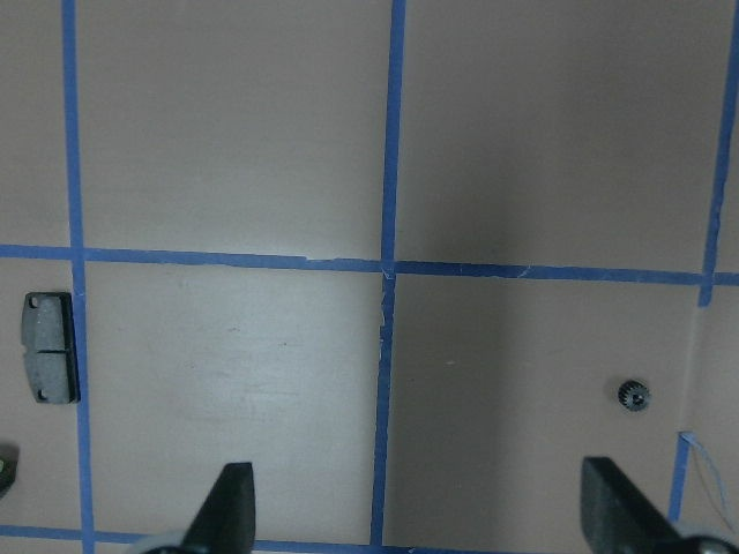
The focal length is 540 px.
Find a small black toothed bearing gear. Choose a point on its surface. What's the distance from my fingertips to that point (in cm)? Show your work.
Where the fingertips would meet: at (414, 471), depth ≈ 16.0 cm
Small black toothed bearing gear: at (635, 397), depth ≈ 41.6 cm
Forward = object depth - fingertip depth = 41.6 - 16.0 = 25.6 cm
Right of the fingertips ≈ 19.2 cm
Down from the fingertips ≈ 3.5 cm
Total distance = √(forward² + right² + down²) = √(25.6² + 19.2² + 3.5²) = 32.2 cm
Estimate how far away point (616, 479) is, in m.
0.13
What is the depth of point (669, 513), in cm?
43.6
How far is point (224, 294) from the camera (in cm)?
41.7
